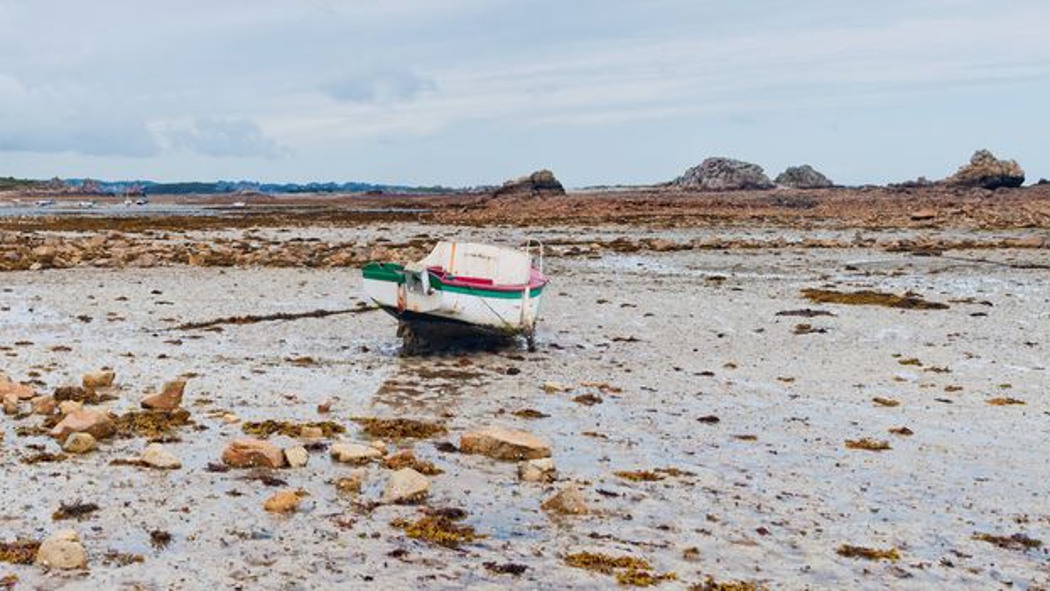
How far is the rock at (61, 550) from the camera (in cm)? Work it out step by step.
Edge pixels: (35, 554), (88, 554)
Real size ≈ 33.8 cm
Apparent size = 88 − 35 = 53 px
Focal length ≈ 1160 px
Depth = focal length × real size / apparent size = 1160 × 33.8 / 53 = 739.8 cm
